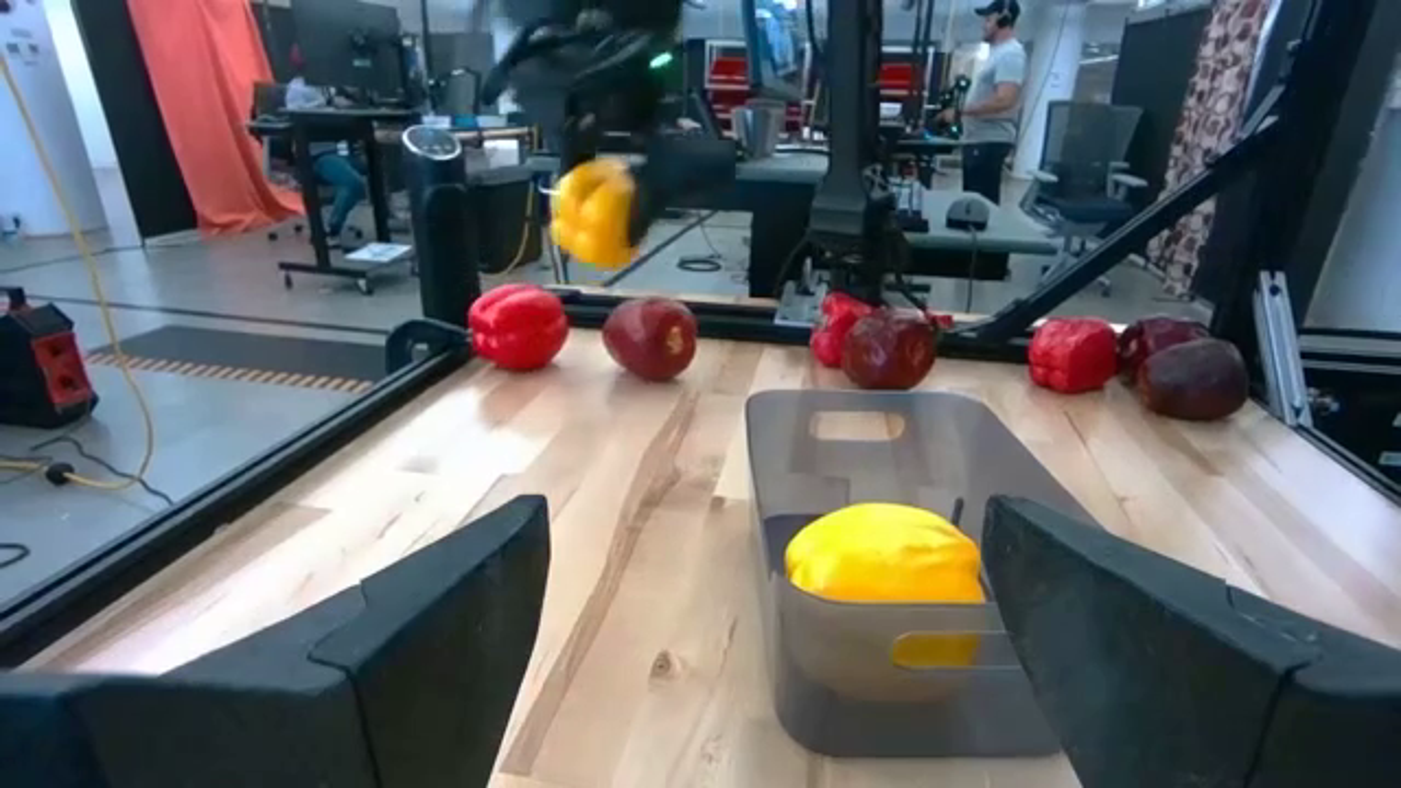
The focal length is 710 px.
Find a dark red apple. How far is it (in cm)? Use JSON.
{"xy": [649, 327], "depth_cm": 63.1}
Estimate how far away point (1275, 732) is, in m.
0.058
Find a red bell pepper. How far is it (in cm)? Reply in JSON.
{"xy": [517, 320], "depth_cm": 63.8}
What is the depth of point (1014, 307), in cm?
71.7
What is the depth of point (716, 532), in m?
0.425
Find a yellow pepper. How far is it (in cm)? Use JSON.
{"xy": [596, 187], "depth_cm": 50.0}
